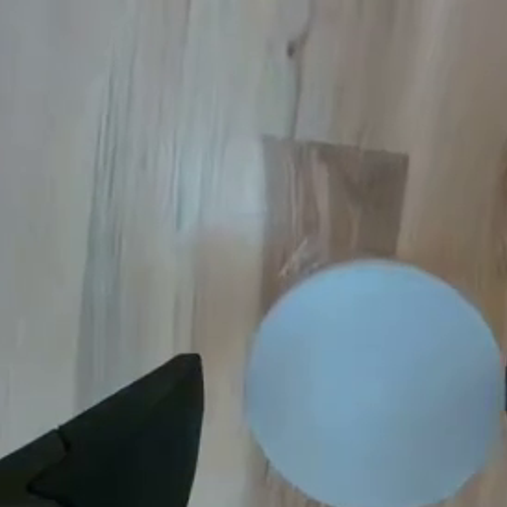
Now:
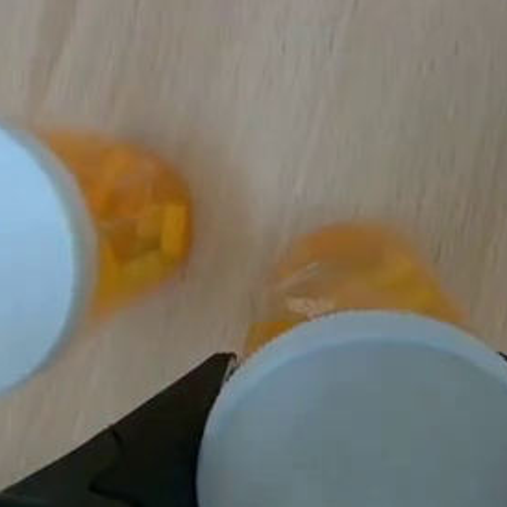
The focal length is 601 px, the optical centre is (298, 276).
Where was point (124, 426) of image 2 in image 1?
on the gripper
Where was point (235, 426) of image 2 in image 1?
moved
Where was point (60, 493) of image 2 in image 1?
on the gripper
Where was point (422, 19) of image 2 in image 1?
out of view
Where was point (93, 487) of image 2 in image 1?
on the gripper
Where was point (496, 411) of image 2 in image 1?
moved
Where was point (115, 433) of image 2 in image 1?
on the gripper
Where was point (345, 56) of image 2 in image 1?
out of view
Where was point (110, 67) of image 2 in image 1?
out of view
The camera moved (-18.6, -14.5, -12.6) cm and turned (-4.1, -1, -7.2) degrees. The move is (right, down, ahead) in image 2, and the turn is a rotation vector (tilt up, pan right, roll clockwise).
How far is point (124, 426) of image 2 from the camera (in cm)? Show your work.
In image 1: it moves with the camera, so can't triangulate
Estimated depth ≈ 7.6 cm
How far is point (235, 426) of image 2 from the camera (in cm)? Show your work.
In image 1: it moved, so can't triangulate
Estimated depth ≈ 7.1 cm
